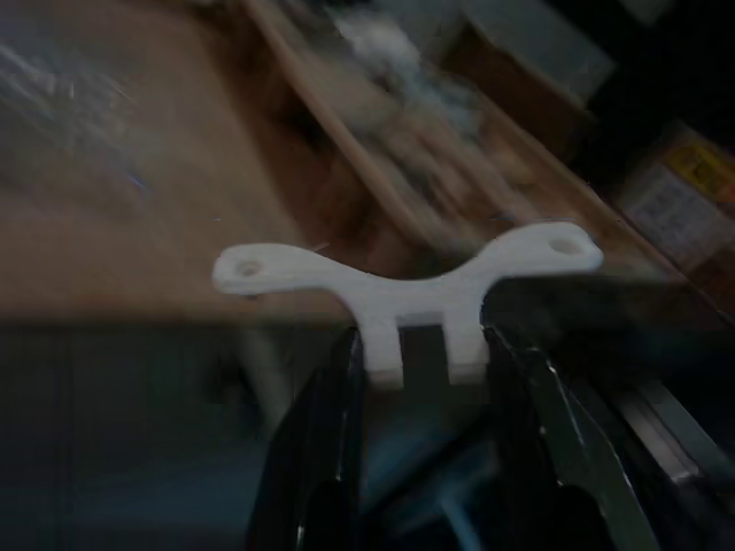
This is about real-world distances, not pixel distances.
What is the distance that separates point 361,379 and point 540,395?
35 mm

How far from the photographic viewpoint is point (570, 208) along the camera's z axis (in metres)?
0.472

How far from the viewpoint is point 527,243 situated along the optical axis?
121mm

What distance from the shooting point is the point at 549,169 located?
491mm

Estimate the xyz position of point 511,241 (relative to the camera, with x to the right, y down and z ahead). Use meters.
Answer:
(0.036, -0.009, 0.123)

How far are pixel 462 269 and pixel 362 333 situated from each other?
0.031 metres

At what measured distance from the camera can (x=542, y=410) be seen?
79mm

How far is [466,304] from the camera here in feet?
0.367

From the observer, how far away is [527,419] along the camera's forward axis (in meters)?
0.080

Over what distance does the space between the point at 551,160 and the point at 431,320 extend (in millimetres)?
448

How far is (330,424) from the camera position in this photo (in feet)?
0.257

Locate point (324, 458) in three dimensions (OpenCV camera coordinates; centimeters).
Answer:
(-0.8, 2.9, 7.3)

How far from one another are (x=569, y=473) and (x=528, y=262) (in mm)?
59

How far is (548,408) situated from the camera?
0.079 meters

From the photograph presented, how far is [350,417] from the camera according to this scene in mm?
82

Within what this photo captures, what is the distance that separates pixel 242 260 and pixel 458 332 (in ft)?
0.183

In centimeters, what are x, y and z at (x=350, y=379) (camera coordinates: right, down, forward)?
(-0.4, 2.0, 9.0)
